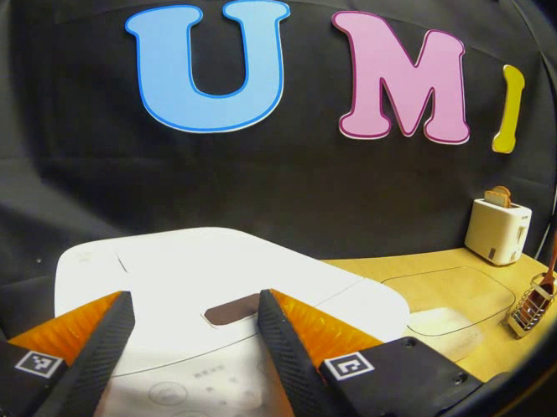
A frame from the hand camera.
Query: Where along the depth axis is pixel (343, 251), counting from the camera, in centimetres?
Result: Estimated at 40.1 cm.
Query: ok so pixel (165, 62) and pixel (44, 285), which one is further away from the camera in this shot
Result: That would be pixel (44, 285).
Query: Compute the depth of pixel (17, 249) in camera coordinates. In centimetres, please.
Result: It's 29.2 cm away.
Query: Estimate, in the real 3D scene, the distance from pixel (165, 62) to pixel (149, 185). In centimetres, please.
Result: I get 19.4 cm.
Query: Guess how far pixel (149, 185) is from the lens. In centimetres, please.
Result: Depth: 32.9 cm.
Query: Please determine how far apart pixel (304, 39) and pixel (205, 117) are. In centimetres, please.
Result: Around 18.3 cm, point to point.
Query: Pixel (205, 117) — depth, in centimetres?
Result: The depth is 30.9 cm.
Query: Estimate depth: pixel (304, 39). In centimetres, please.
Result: 29.1 cm, roughly.
